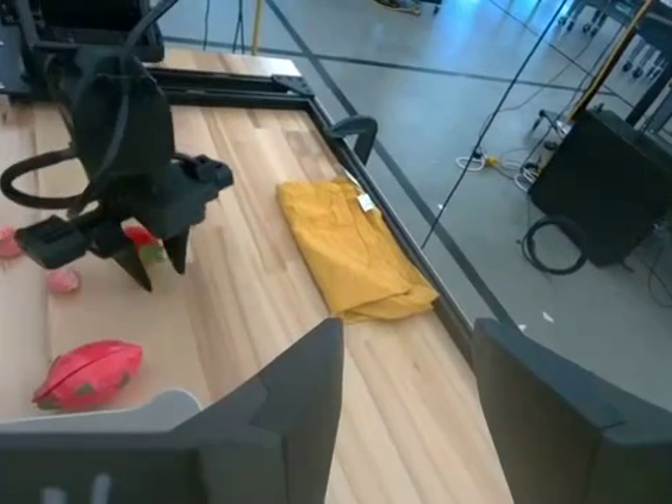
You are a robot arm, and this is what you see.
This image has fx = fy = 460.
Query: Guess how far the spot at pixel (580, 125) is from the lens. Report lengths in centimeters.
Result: Looks like 218.1 centimeters.
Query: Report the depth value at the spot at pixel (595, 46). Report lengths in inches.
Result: It's roughly 187.2 inches from the lens.
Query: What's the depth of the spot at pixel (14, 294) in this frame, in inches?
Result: 16.7 inches from the camera.
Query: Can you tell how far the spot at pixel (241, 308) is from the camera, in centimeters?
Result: Approximately 47.7 centimeters.
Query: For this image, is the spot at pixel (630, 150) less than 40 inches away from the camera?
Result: No.
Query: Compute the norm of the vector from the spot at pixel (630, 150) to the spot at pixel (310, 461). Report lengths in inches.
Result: Roughly 95.7 inches in a straight line.
